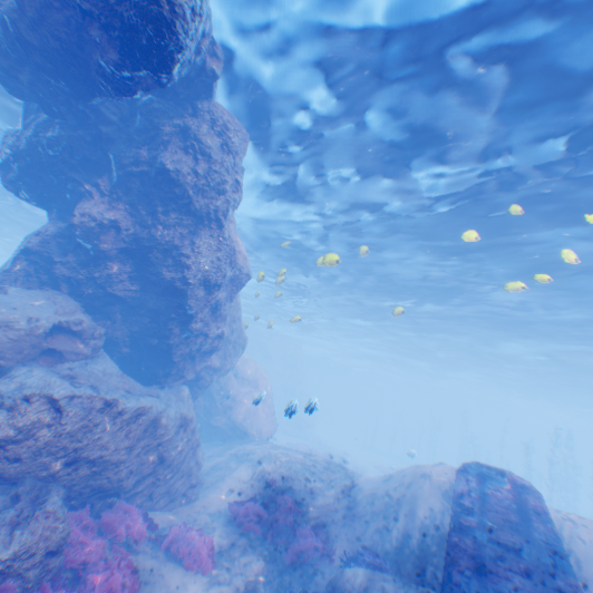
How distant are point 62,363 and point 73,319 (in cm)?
130

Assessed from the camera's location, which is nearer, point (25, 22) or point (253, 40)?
point (25, 22)

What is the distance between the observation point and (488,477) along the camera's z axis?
8.96 m

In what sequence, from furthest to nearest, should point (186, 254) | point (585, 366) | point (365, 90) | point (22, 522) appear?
point (585, 366) > point (186, 254) > point (365, 90) > point (22, 522)

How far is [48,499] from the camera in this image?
23.5ft

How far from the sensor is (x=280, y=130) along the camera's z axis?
476 inches

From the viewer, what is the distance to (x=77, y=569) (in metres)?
7.58

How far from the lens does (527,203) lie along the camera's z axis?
41.7 ft

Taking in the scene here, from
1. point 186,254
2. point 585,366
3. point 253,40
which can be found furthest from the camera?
point 585,366

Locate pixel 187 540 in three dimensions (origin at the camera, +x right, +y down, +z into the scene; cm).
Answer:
(-292, 648, 985)

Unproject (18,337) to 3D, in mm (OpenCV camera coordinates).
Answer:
(-7035, 1008, 8967)

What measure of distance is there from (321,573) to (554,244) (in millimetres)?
14622

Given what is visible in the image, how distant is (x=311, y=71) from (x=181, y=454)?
12011mm

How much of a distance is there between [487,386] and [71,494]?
2185 inches

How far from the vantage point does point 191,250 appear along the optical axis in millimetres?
11119

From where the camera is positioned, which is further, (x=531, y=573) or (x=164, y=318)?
(x=164, y=318)

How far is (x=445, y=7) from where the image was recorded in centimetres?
732

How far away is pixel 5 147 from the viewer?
1033 centimetres

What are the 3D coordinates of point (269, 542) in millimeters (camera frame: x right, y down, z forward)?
(-823, 7274, 10994)

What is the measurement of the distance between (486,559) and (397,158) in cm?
1093

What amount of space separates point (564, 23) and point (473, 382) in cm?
5315

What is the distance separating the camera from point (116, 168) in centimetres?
1050
